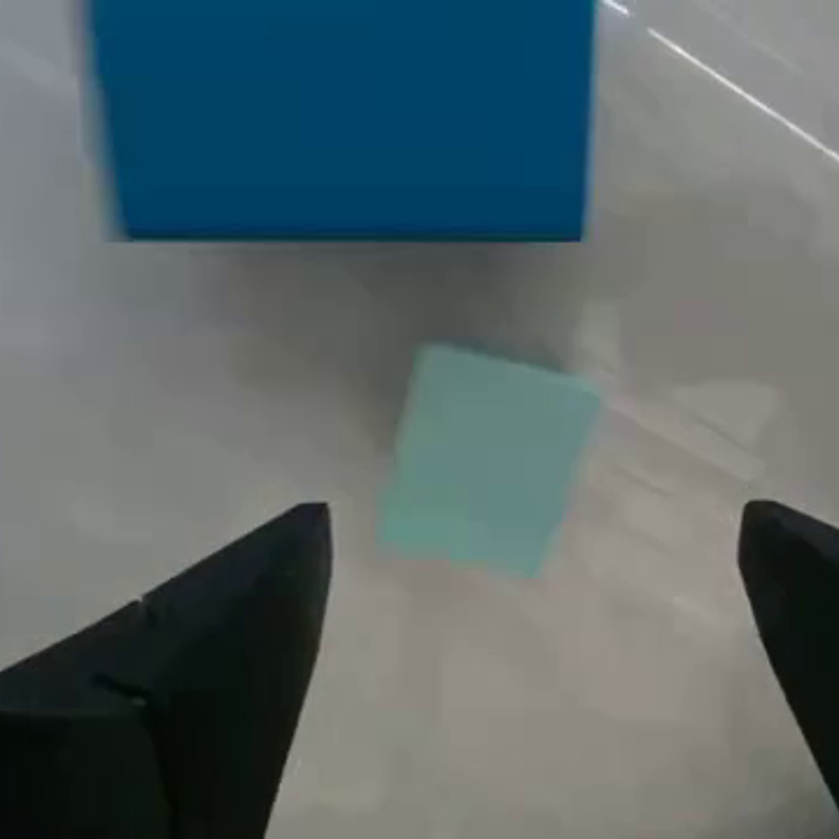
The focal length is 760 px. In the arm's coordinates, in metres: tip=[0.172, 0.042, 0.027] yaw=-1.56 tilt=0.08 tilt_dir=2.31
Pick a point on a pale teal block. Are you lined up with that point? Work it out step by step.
Pale teal block: at (488, 457)
Going straight down, the gripper lands at: (550, 468)
Offset right in the image ≈ -0.011 m
Offset up in the image ≈ 0.002 m
Image right, in the arm's axes = (cos(yaw), sin(yaw)) = (cos(-1.56), sin(-1.56)) = (0.011, -1.000)
Image up, in the arm's axes = (-sin(yaw), cos(yaw)) = (1.000, 0.011)
Move = offset right * image right + offset up * image up = -0.011 * (0.011, -1.000) + 0.002 * (1.000, 0.011) = (0.002, 0.011) m
Target = tip + move = (0.172, 0.042) + (0.002, 0.011) = (0.174, 0.053) m
Length of the move = sqrt(0.002^2 + 0.011^2) = 0.011 m
Lined up (within 0.02 m)? 0.011 < 0.02, so yes
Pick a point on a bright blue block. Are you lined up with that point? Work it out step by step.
Bright blue block: at (343, 117)
Going straight down, the gripper lands at: (550, 468)
Offset right in the image ≈ -0.029 m
Offset up in the image ≈ 0.056 m
Image right, in the arm's axes = (cos(yaw), sin(yaw)) = (cos(-1.56), sin(-1.56)) = (0.011, -1.000)
Image up, in the arm's axes = (-sin(yaw), cos(yaw)) = (1.000, 0.011)
Move = offset right * image right + offset up * image up = -0.029 * (0.011, -1.000) + 0.056 * (1.000, 0.011) = (0.056, 0.030) m
Target = tip + move = (0.172, 0.042) + (0.056, 0.030) = (0.228, 0.072) m
Length of the move = sqrt(0.056^2 + 0.030^2) = 0.064 m
Lined up (within 0.02 m)? 0.064 >= 0.02, so no
